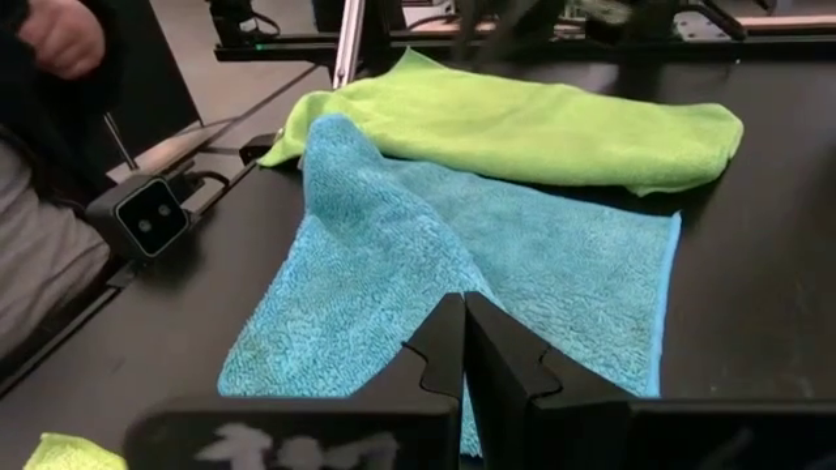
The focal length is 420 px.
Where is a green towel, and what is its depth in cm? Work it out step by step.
Location: (500, 128)
Endpoints: (297, 105), (740, 139)
Span in the image = sqrt((740 - 297)^2 + (139 - 105)^2) = 444 px
Physical span: about 37.5 cm
Distance = focal length * physical span / span in the image = 420 * 37.5 / 444 = 35.5 cm
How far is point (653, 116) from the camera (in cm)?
37.1
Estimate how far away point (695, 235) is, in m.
0.264
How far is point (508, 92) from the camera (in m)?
0.452
